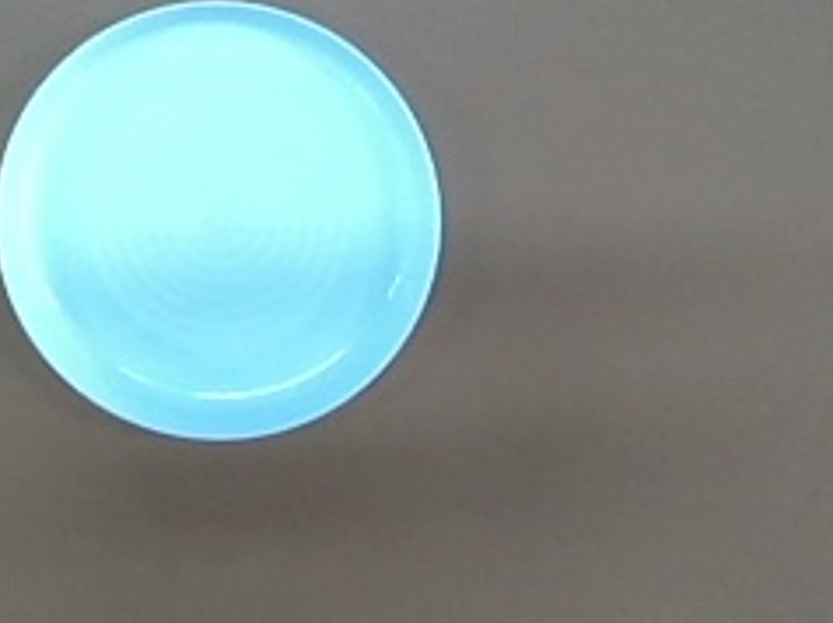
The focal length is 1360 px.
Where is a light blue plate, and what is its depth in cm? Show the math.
Pixel: (222, 204)
Endpoints: (62, 63), (373, 375)
Span in pixels = sqrt((373 - 62)^2 + (375 - 63)^2) = 441 px
Real span ≈ 18.4 cm
Depth = focal length * real span / span in pixels = 1360 * 18.4 / 441 = 56.7 cm
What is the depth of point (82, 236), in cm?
57.5
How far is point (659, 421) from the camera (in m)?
0.60
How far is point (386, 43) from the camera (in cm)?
56.7
